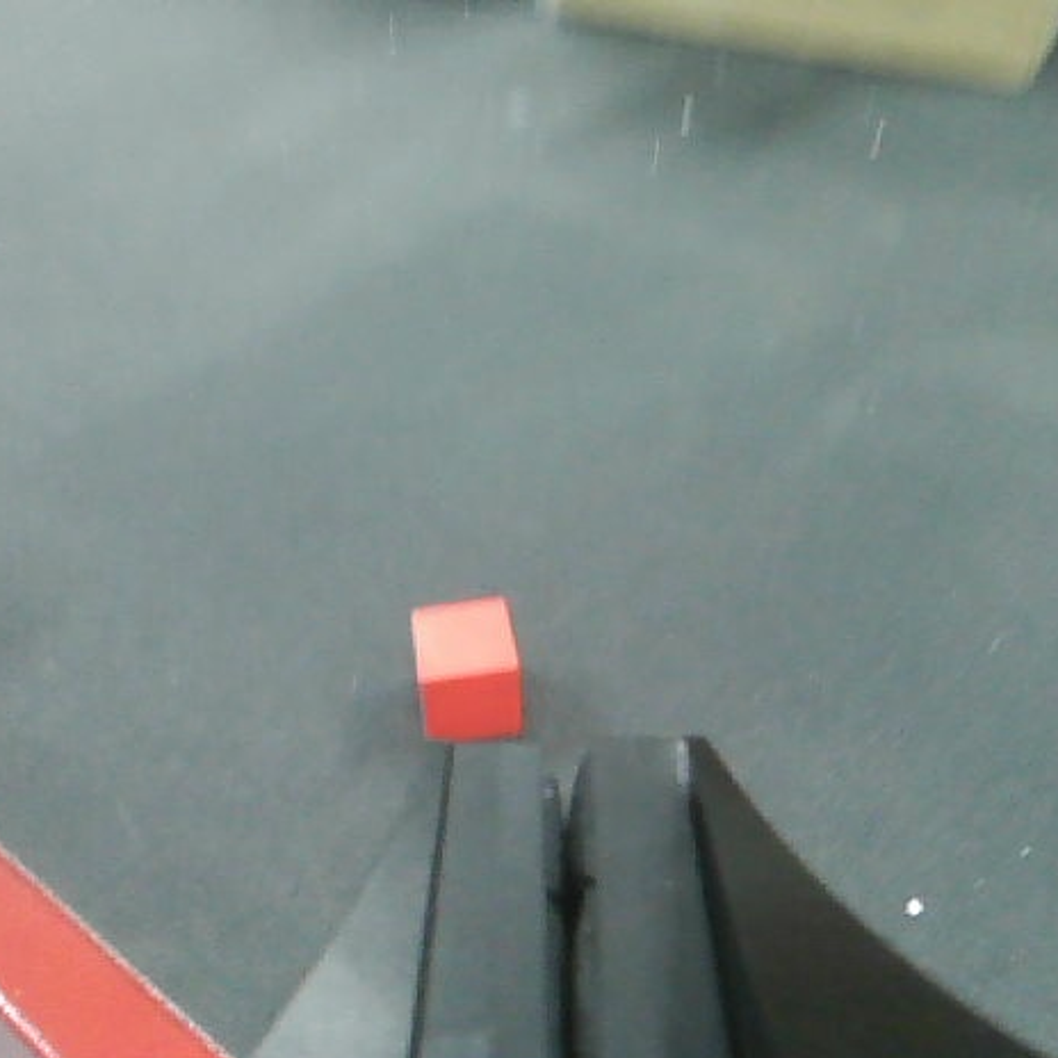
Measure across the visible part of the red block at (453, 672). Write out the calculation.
Actual size ≈ 3.7 cm
Edges: (415, 678), (521, 664)
Size in pixels = sqrt((521 - 415)^2 + (678 - 664)^2) = 107 px
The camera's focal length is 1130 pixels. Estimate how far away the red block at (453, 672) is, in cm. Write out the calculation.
Distance = focal length * actual size / size in pixels = 1130 * 3.7 / 107 = 39.1 cm
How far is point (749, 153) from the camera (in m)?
0.918
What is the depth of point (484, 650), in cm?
40.2
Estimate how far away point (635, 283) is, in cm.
73.6
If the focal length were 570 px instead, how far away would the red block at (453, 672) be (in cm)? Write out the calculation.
Distance = focal length * actual size / size in pixels = 570 * 3.7 / 107 = 19.7 cm
